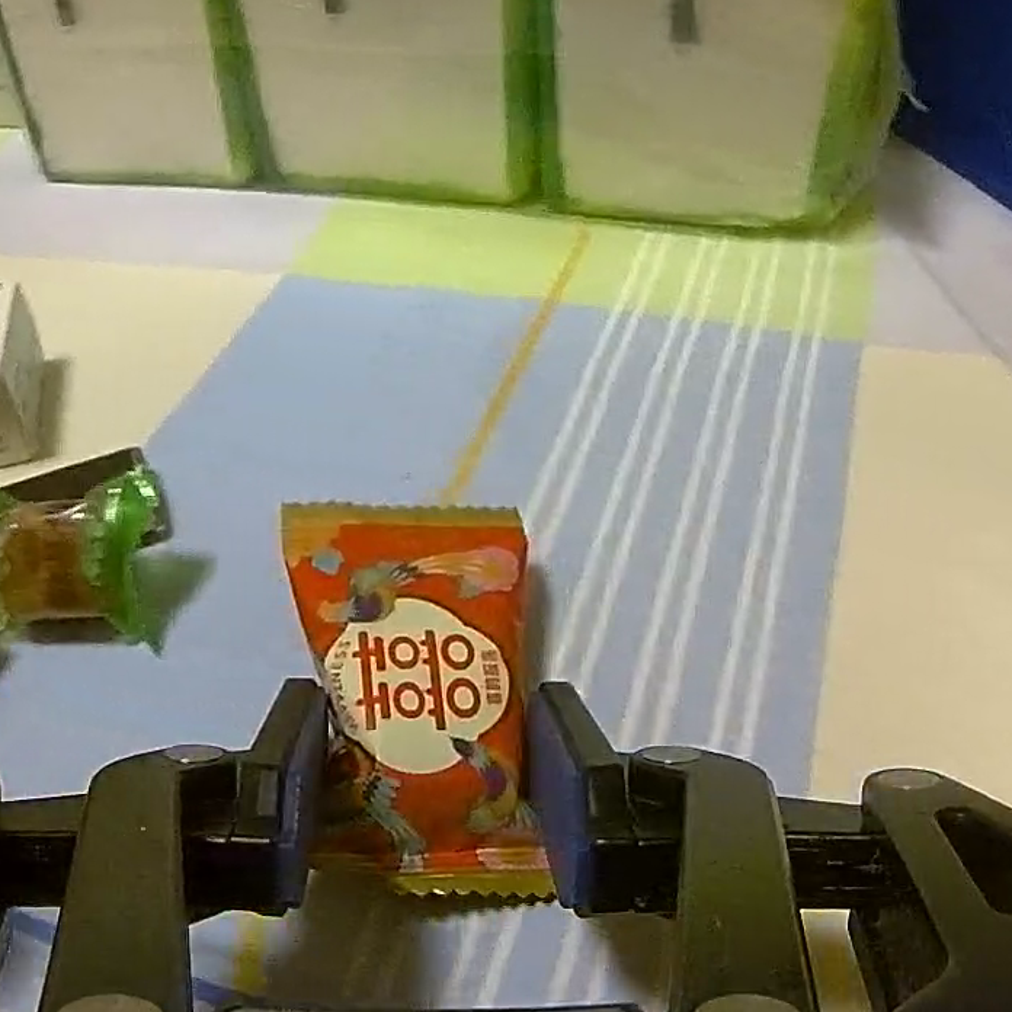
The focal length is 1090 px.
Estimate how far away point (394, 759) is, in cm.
13.5
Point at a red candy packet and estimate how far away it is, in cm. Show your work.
Position in the image: (409, 599)
Opposite edges: (401, 508), (429, 892)
Apparent size = √((429 − 401)² + (892 − 508)²) = 385 px
True size ≈ 5.2 cm
Distance from the camera = focal length × true size ÷ apparent size = 1090 × 5.2 ÷ 385 = 14.7 cm
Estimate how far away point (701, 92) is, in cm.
25.5
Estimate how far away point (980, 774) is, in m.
0.157
